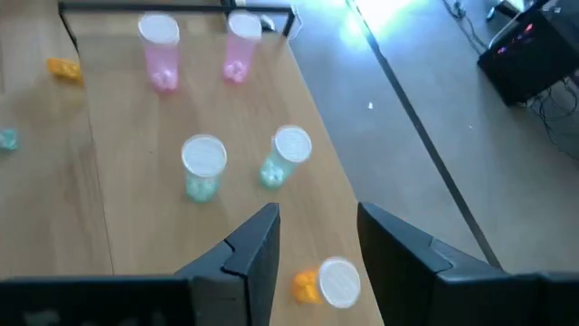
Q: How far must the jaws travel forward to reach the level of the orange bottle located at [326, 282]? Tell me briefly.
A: Something like 3.8 centimetres.
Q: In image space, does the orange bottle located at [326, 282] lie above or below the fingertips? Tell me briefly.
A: In the image, the orange bottle located at [326, 282] is below the fingertips.
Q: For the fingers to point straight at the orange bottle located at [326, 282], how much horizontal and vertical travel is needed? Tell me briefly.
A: Jog 0.7 centimetres right and 6.8 centimetres down.
